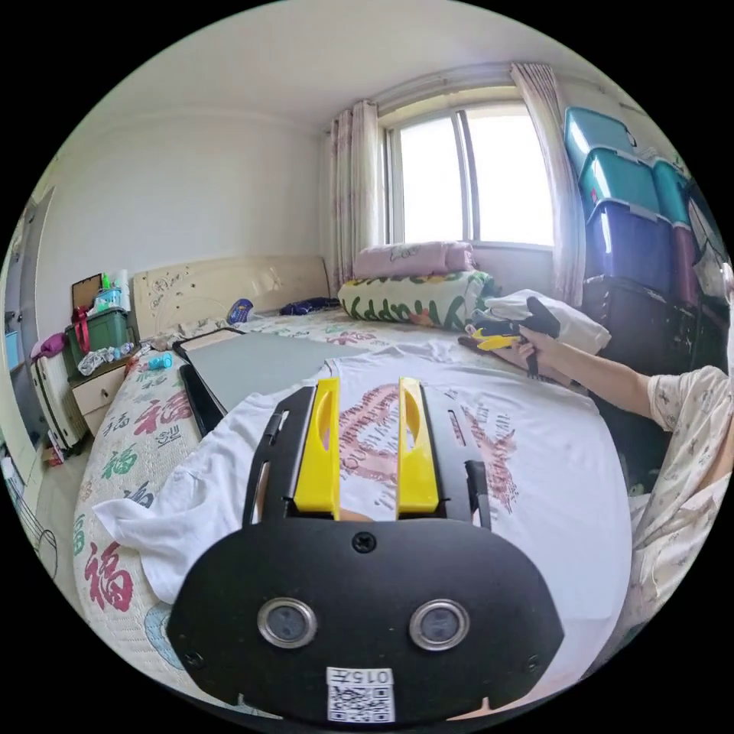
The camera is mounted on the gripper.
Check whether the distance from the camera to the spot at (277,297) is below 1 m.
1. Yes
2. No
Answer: 2.
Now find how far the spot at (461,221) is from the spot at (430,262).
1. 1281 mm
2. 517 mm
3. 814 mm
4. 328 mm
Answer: 1.
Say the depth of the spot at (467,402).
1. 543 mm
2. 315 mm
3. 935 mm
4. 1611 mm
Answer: 1.
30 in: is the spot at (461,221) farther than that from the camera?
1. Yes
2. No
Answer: 1.
